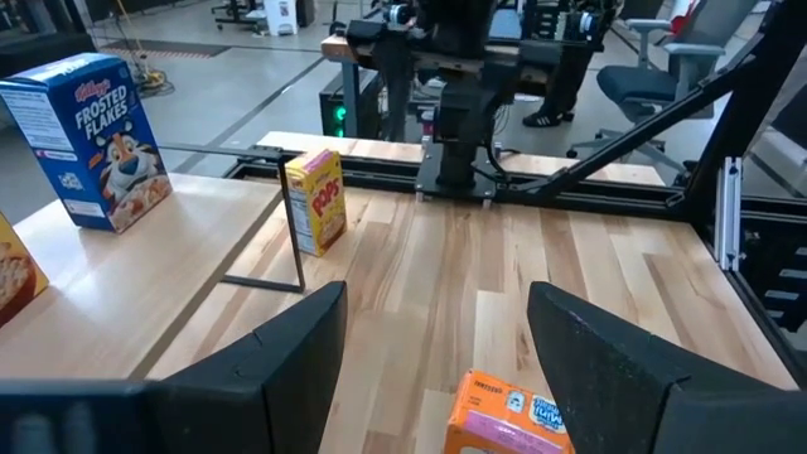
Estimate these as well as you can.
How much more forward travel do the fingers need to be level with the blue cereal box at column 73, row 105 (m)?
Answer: 0.199 metres
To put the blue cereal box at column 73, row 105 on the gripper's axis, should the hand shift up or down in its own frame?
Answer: up
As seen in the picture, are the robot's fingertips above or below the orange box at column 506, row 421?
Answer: above
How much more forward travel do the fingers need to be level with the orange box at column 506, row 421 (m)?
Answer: 0.088 metres
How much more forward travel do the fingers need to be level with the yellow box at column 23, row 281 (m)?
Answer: 0.142 metres
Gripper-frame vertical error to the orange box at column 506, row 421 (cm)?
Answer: down by 13.0 centimetres
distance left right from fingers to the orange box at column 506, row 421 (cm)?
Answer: right by 4.8 centimetres
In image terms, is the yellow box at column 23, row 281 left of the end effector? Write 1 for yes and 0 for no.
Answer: 1
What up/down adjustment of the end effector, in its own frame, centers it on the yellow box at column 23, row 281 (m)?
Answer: down by 0.068 metres
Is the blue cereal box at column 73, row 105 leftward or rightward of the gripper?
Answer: left
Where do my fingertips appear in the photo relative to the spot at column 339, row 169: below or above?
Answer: below
